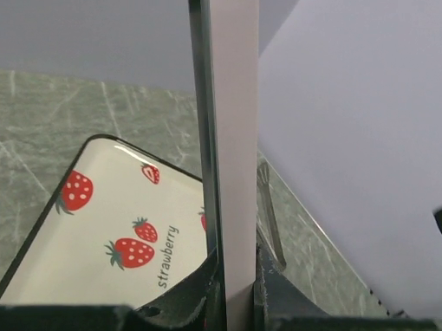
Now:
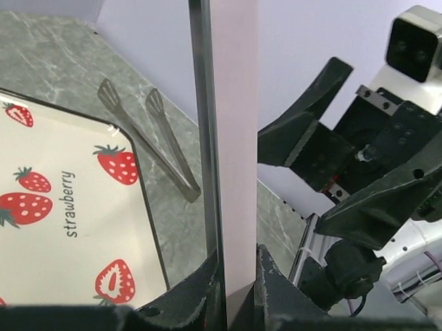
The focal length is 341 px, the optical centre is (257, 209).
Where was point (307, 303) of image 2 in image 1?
on the gripper
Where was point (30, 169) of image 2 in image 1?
[146, 220]
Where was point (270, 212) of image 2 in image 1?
[353, 300]
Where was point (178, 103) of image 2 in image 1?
[284, 176]
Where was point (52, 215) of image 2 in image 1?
[151, 263]
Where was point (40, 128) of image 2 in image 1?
[162, 186]
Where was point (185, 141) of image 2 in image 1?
[283, 214]
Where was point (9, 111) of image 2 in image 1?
[144, 169]
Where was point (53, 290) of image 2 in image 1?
out of view
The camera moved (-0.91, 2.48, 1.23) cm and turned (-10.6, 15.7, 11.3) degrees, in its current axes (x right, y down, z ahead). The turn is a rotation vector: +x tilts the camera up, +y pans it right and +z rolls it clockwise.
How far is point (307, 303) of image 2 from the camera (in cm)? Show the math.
Same point in image 1: it moves with the camera, so can't triangulate
Depth by eye ≈ 8.1 cm
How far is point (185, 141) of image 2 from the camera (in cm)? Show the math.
Same point in image 1: (283, 214)
Lens distortion: small
With the camera's turn undone = (283, 214) rotated by (10.6, -15.7, -11.3) degrees = (183, 154)
Shift in y = 154 - 141 = 13 px
Pixels from centre = 154 - 209 = -55 px
Depth = (focal length * move down - pixels from centre * move ahead) / shift = (341 * 2.48 - (-55) * 1.23) / 13 = (845.68 - (-67.65)) / 13 = 913.33 / 13 = 70.3 cm
